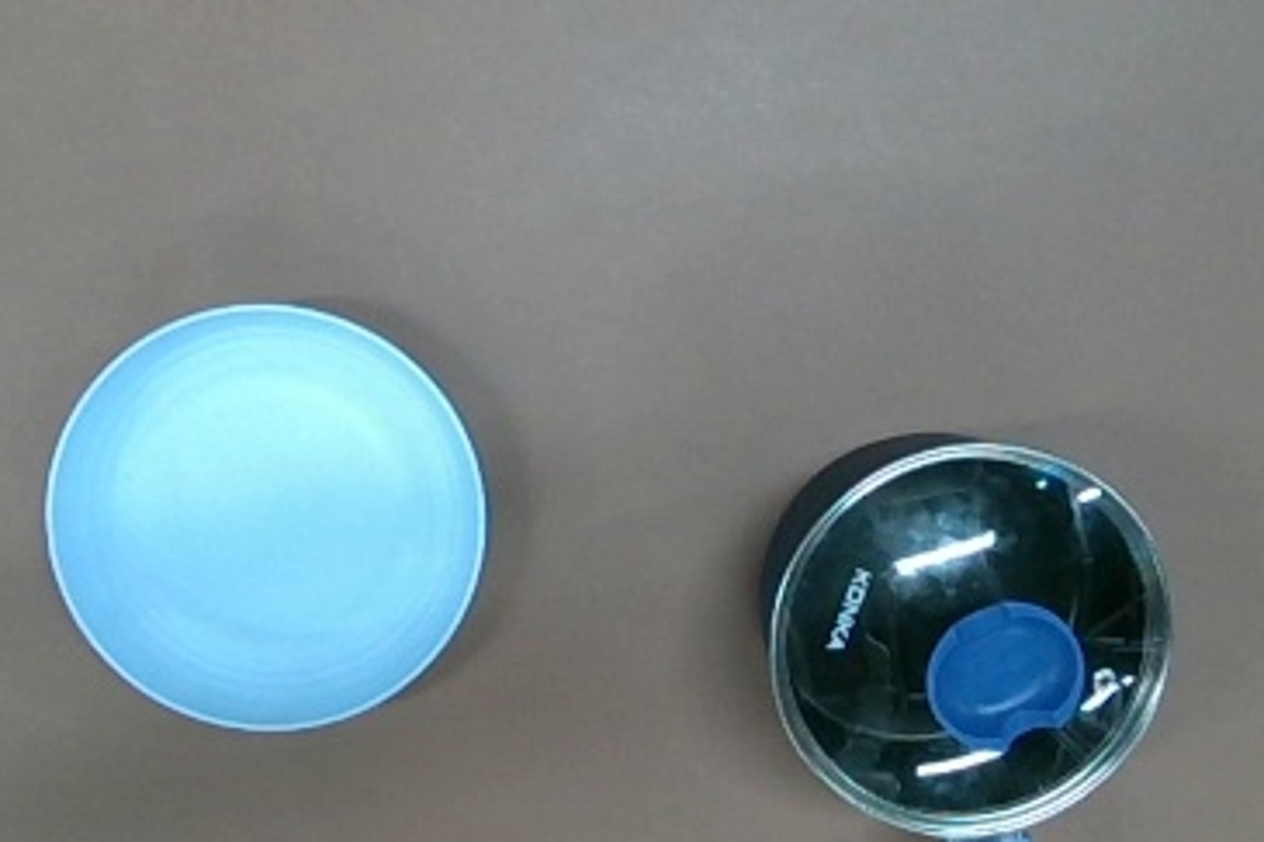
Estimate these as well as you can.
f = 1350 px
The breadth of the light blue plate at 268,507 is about 19.8cm.
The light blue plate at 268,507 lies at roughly 63.4cm from the camera.
